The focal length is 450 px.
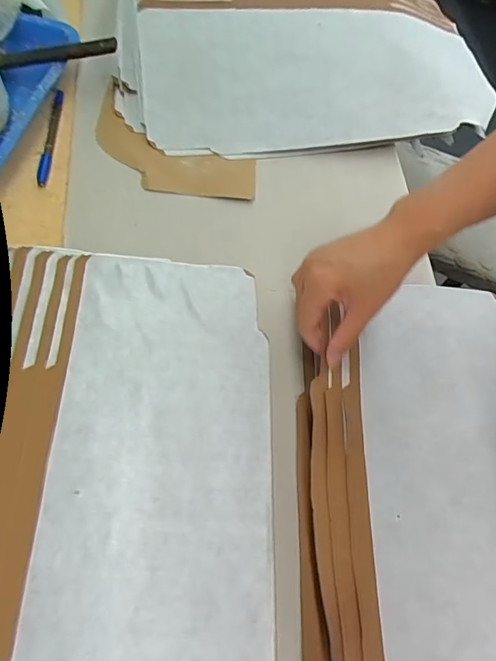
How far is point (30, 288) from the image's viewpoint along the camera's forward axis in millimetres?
416

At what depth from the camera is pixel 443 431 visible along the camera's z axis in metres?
0.39

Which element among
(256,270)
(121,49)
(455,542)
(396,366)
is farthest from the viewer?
(121,49)

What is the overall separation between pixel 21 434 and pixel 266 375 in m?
0.21

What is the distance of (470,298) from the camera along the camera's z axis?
454 mm

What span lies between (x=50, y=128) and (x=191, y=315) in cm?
28.8

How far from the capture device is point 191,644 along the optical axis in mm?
318

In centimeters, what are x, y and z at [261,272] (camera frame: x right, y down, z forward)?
(1.4, -5.9, 46.2)

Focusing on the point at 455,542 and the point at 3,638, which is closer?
the point at 3,638

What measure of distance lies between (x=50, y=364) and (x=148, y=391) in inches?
3.37

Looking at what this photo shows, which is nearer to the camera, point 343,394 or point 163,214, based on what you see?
point 343,394

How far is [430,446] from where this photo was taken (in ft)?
1.25

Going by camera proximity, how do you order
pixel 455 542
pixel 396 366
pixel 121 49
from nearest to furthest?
pixel 455 542, pixel 396 366, pixel 121 49

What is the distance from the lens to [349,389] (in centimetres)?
38.5

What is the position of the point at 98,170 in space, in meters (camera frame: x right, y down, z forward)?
(-0.165, -0.176, 0.499)

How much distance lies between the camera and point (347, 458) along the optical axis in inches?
14.49

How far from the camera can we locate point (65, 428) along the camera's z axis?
1.211 feet

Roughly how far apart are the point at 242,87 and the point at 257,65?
0.094ft

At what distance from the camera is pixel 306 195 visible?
51.0cm

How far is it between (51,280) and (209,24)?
35.0 cm

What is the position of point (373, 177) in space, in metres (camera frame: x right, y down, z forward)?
(0.146, -0.179, 0.531)

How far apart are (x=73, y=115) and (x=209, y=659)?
0.55 metres

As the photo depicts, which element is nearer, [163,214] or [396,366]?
[396,366]
